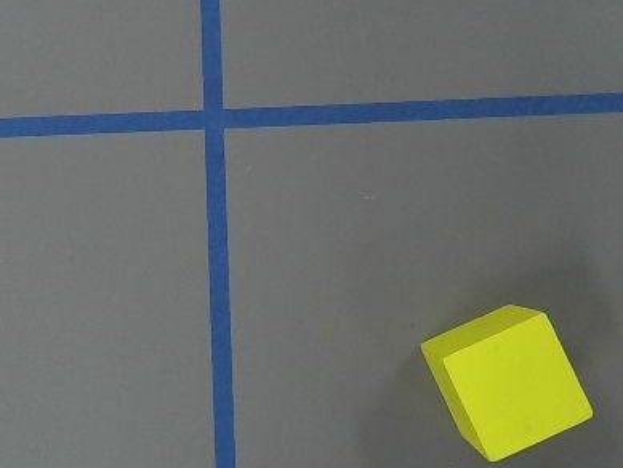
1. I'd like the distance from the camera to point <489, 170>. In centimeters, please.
Around 38.1 centimeters.
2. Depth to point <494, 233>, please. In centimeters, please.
The depth is 38.0 centimeters.
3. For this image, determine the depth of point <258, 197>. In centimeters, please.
Approximately 37.4 centimeters.
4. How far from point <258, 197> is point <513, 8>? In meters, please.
roughly 0.161 meters
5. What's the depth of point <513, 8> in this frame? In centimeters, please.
Looks like 38.3 centimeters.
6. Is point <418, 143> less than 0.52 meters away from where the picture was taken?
yes
